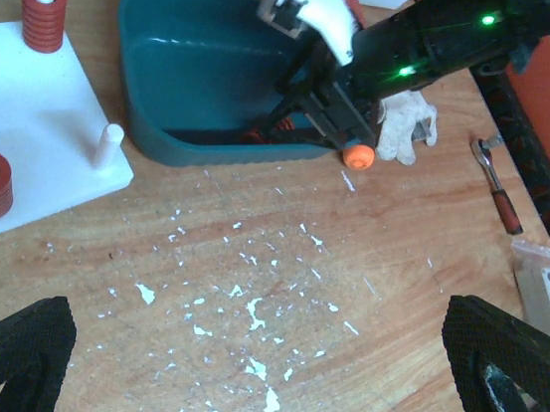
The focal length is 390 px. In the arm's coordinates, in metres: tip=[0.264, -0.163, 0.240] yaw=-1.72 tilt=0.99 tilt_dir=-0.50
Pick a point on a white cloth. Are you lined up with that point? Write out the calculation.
White cloth: pixel (403, 108)
Going straight down, the gripper lands at: (111, 348)
Gap right in the picture ≈ 0.300 m
Gap up in the picture ≈ 0.280 m
Picture right, in the arm's axes = (cos(yaw), sin(yaw)) = (cos(-1.72), sin(-1.72)) = (-0.149, -0.989)
Picture up, in the arm's axes = (-sin(yaw), cos(yaw)) = (0.989, -0.149)
Move = gap right · picture right + gap up · picture up = 0.300 · (-0.149, -0.989) + 0.280 · (0.989, -0.149) = (0.232, -0.338) m
Target = tip + move = (0.264, -0.163) + (0.232, -0.338) = (0.496, -0.501) m
Length of the move = √(0.232² + (-0.338)²) = 0.410 m
Lined up (within 0.02 m)? 0.410 ≥ 0.02, so no
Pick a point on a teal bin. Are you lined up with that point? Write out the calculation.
Teal bin: pixel (202, 61)
Going straight down, the gripper lands at: (111, 348)
Gap right in the picture ≈ 0.046 m
Gap up in the picture ≈ 0.276 m
Picture right, in the arm's axes = (cos(yaw), sin(yaw)) = (cos(-1.72), sin(-1.72)) = (-0.149, -0.989)
Picture up, in the arm's axes = (-sin(yaw), cos(yaw)) = (0.989, -0.149)
Move = gap right · picture right + gap up · picture up = 0.046 · (-0.149, -0.989) + 0.276 · (0.989, -0.149) = (0.266, -0.087) m
Target = tip + move = (0.264, -0.163) + (0.266, -0.087) = (0.530, -0.250) m
Length of the move = √(0.266² + (-0.087)²) = 0.280 m
Lined up (within 0.02 m)? 0.280 ≥ 0.02, so no
